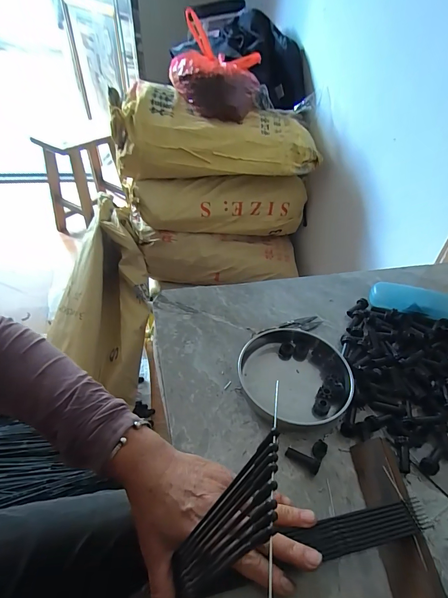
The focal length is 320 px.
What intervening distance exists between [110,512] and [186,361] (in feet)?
0.848

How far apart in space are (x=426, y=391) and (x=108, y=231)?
3.579ft

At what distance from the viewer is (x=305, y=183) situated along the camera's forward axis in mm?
1255

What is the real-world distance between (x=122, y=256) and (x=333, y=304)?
0.864 m

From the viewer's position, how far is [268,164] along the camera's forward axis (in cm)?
108.7

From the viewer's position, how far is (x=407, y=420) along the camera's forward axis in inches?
13.81

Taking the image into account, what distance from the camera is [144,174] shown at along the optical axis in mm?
1109

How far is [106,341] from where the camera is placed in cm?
114.8

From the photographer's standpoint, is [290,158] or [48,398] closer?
[48,398]

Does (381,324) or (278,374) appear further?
(381,324)

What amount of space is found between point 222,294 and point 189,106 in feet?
2.766

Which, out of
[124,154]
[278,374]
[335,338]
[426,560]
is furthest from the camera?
[124,154]

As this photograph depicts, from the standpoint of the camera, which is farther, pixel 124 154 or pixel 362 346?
pixel 124 154

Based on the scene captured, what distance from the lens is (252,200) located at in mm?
1186

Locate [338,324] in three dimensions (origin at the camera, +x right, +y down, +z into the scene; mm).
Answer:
(178, 43, 490)

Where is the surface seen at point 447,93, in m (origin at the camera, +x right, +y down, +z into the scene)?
(0.939, -0.839, 1.429)

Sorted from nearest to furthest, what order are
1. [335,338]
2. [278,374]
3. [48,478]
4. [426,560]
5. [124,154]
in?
[426,560] < [278,374] < [335,338] < [48,478] < [124,154]

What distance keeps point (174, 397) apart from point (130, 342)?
29.78 inches

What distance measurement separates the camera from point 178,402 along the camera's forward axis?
37.5 centimetres

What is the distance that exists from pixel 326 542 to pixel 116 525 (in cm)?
32.6

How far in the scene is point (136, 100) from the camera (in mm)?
1116

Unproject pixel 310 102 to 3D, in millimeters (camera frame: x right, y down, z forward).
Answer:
(303, -660, 1203)

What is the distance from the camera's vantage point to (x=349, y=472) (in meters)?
0.316
